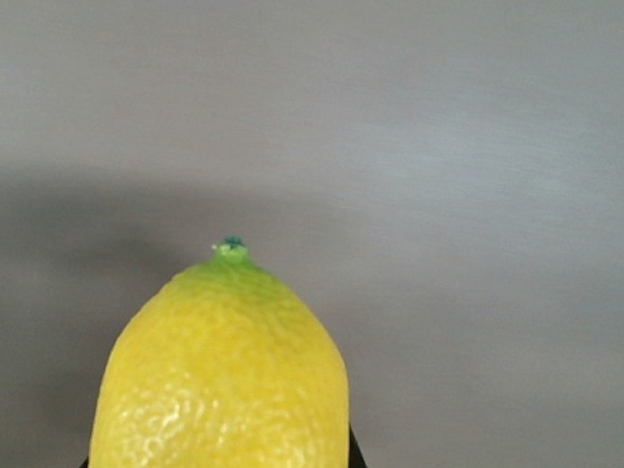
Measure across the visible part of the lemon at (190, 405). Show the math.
Actual span ≈ 5.3 cm
Opposite edges: (97, 405), (347, 405)
Span in the image = 347 − 97 = 250 px
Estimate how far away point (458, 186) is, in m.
0.21
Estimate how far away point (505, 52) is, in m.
0.21
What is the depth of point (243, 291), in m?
0.12
